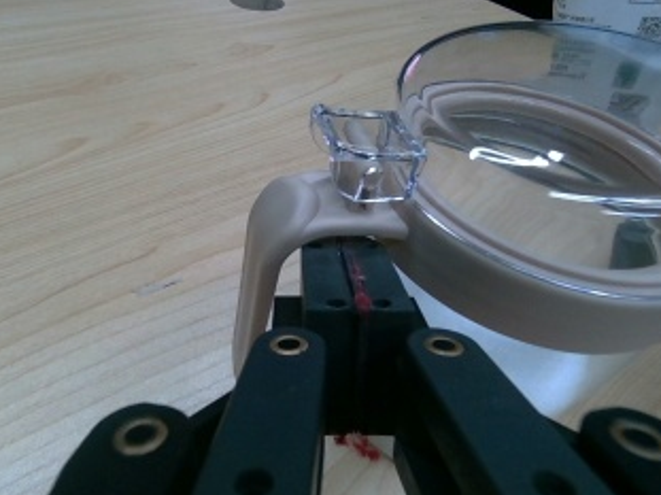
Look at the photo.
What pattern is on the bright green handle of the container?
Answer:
The handle isn't bright green; it is plain beige with no visible pattern.
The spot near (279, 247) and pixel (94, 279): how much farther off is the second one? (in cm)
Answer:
10 cm.
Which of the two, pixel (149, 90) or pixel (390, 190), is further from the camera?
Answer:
Pixel (149, 90).
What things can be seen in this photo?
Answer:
Gripper, lidded container with a handle, wooden table, labelled object in the background
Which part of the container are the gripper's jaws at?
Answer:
Its beige handle
